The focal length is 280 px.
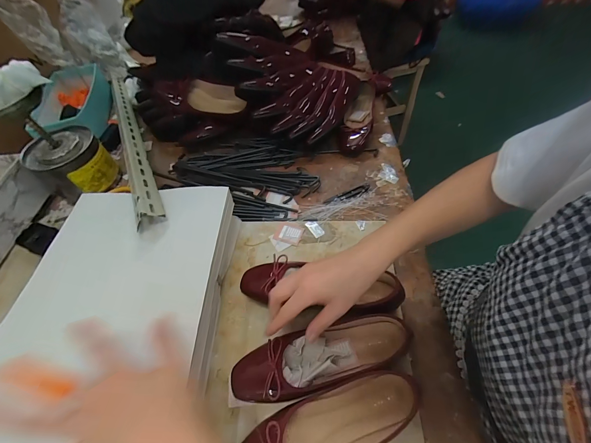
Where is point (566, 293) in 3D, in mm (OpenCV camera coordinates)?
(201, 53, 205)

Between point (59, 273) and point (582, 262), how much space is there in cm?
52.6

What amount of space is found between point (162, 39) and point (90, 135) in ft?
0.833

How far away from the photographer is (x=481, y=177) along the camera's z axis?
343 millimetres

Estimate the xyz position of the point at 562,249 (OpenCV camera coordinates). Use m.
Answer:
(0.210, 0.022, 0.219)

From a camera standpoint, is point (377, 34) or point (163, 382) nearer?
point (163, 382)

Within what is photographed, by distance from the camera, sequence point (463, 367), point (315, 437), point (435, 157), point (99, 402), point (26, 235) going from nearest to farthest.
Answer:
point (99, 402), point (315, 437), point (463, 367), point (26, 235), point (435, 157)

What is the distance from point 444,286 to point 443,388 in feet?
0.603

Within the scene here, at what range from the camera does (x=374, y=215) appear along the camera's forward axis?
1.739ft

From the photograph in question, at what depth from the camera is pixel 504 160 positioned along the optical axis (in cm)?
31.6

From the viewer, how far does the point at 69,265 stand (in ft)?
1.206

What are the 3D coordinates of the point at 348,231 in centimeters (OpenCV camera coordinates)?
(9.7, 1.8, 50.7)

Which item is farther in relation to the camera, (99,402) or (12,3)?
(12,3)

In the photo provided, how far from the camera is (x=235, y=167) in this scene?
0.631 meters

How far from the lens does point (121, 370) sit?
245 millimetres

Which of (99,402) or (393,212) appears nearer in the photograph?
(99,402)

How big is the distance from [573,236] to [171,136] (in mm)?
756

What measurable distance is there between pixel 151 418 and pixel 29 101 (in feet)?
1.851

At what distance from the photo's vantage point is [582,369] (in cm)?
18.0

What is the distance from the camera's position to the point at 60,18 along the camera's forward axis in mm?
752

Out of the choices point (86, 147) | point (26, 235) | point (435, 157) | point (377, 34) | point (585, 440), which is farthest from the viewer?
point (435, 157)

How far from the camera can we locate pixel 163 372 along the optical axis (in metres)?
0.254
